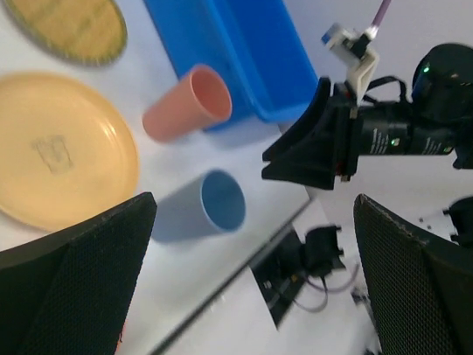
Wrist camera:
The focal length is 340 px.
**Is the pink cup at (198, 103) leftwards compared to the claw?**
Yes

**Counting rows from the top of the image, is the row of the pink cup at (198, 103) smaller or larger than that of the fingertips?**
Smaller

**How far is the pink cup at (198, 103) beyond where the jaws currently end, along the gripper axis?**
0.276 metres

